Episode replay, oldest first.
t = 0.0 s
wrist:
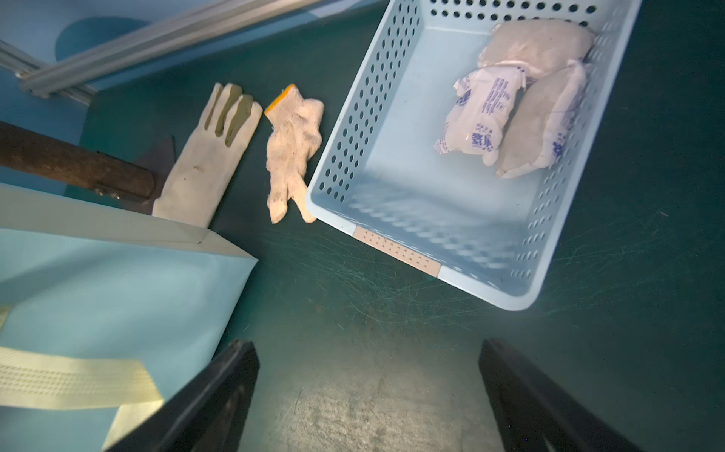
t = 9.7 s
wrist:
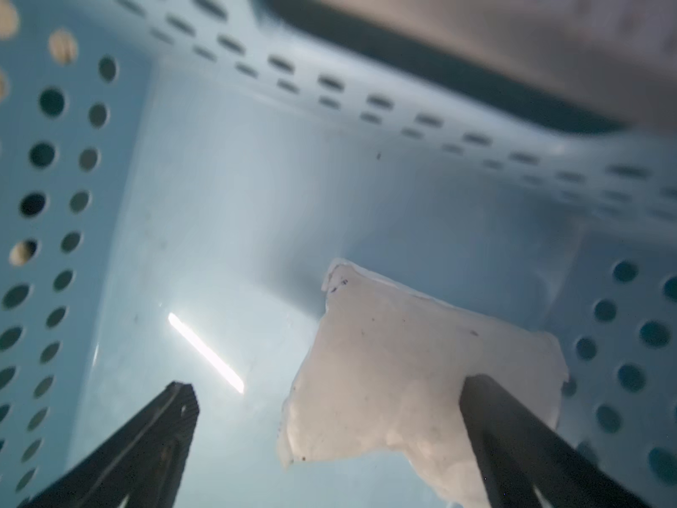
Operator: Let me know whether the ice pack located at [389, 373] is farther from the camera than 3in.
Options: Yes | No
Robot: Yes
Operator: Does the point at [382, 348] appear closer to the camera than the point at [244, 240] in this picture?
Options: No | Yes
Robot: Yes
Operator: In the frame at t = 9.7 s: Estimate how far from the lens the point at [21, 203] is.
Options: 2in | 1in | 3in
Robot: 3in
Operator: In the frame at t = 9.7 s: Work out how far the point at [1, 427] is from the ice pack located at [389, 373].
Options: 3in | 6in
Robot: 6in
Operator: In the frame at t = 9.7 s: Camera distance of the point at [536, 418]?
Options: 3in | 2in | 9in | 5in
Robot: 3in
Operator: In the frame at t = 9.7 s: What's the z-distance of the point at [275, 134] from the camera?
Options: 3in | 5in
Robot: 5in
